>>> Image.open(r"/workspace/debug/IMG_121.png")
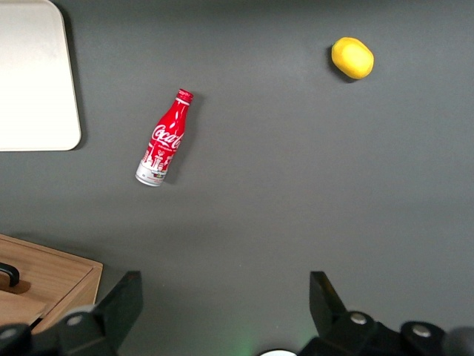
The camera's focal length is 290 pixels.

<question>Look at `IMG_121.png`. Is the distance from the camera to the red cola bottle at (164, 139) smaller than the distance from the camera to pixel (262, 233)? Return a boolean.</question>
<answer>True</answer>
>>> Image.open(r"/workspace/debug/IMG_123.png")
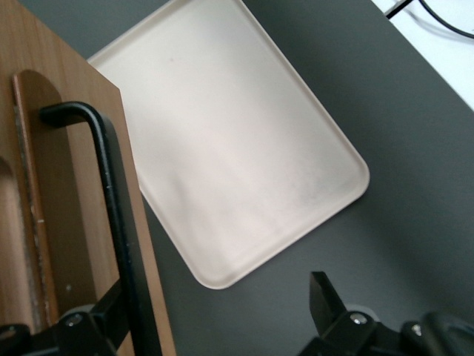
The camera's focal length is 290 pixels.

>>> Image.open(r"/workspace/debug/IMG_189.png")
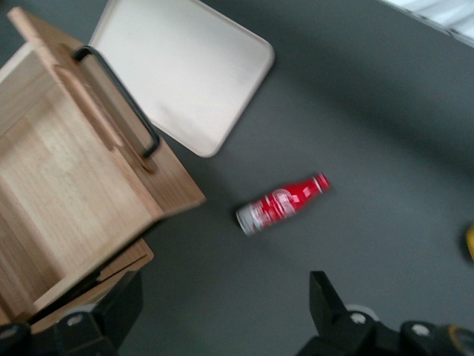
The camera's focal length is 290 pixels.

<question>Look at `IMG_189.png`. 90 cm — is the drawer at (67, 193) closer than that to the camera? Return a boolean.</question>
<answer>True</answer>
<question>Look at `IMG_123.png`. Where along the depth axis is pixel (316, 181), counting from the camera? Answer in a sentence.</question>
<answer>That's 38.4 cm.</answer>
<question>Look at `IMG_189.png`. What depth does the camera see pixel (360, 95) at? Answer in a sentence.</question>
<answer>Pixel (360, 95) sits about 54.0 cm away.</answer>
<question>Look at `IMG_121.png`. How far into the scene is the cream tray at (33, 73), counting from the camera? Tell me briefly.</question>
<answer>Around 53.3 cm.</answer>
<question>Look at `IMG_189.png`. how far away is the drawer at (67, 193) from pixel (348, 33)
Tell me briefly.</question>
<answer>About 55.5 cm apart.</answer>
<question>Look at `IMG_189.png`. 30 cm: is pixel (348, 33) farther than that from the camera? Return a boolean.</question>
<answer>True</answer>
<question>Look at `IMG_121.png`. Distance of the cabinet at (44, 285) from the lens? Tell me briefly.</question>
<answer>About 52.1 cm.</answer>
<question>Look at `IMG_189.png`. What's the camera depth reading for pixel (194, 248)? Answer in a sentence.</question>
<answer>Pixel (194, 248) sits about 64.1 cm away.</answer>
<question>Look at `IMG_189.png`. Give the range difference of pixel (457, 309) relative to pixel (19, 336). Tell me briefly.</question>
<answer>Roughly 45.0 cm farther from the camera.</answer>
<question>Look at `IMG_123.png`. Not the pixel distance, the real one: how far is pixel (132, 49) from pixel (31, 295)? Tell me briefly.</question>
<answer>Roughly 39.9 cm in a straight line.</answer>
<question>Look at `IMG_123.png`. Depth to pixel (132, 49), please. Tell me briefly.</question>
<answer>42.6 cm or so.</answer>
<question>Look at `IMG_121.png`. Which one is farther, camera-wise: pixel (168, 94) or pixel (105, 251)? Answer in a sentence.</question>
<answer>Pixel (105, 251) sits farther back.</answer>
